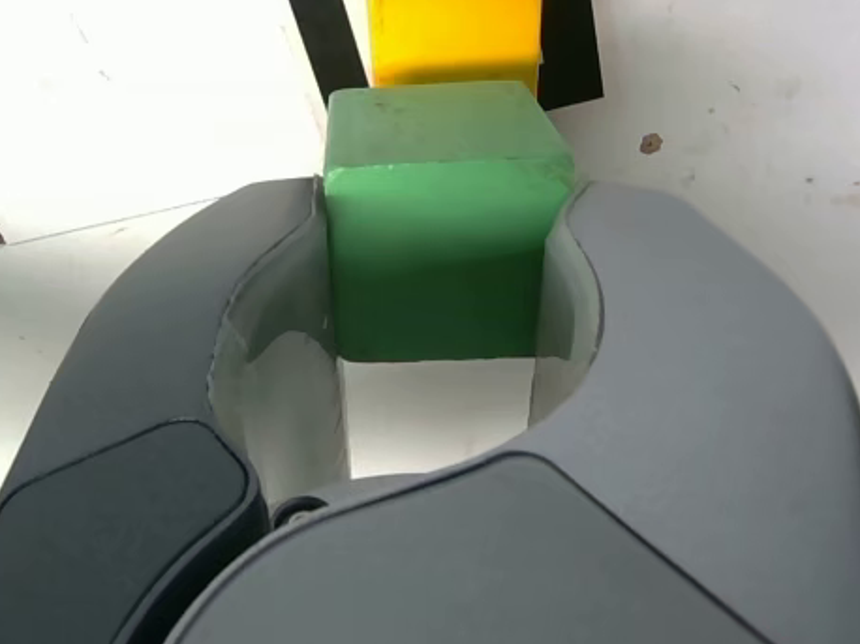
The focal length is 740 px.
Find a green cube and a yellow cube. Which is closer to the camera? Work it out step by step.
Green cube: pixel (445, 216), depth ~ 11.1 cm
Yellow cube: pixel (453, 17), depth ~ 16.9 cm
Depths: 11.1 < 16.9
Closer: green cube
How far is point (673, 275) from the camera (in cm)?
8.3
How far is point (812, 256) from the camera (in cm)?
28.5
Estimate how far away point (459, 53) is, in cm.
17.3
